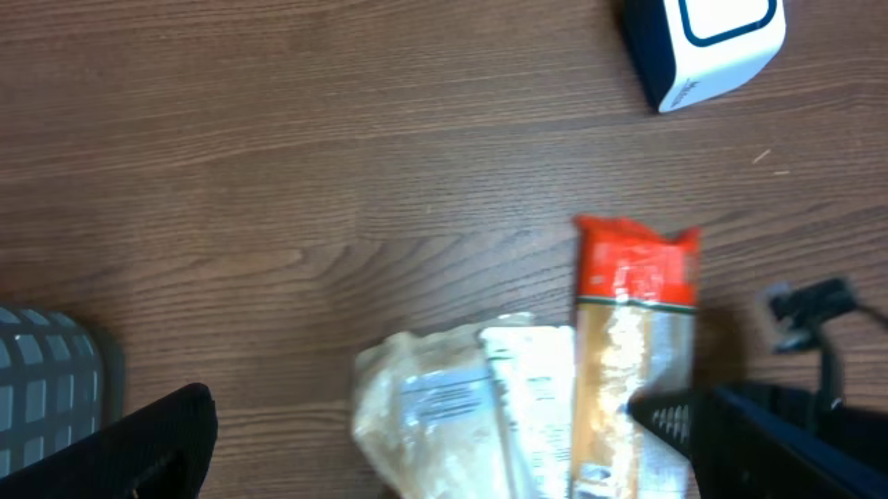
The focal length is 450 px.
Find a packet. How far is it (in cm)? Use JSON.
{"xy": [636, 282], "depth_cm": 34.2}
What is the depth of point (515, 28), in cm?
39.2
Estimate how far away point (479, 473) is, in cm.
32.3
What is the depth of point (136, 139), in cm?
37.7
